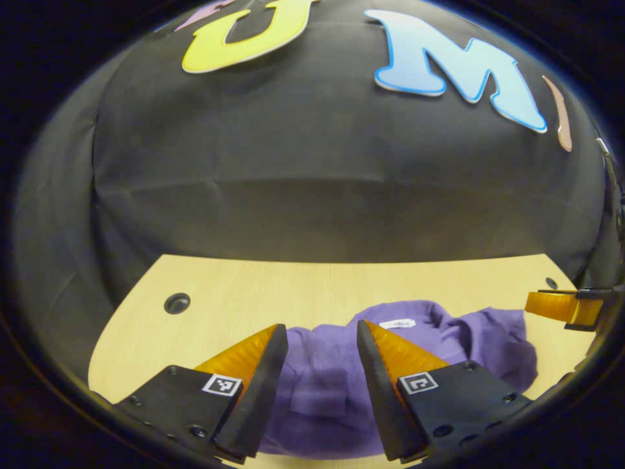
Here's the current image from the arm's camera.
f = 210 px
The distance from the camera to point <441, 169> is 11.9 inches.
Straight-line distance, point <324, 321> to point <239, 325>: 5.0 inches.
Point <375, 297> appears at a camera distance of 12.7 inches.
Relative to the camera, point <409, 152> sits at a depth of 11.9 inches.
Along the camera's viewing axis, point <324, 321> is 11.1 inches out.
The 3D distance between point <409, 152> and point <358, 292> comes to 11.3 inches.
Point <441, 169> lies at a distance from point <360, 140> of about 6.1 inches.
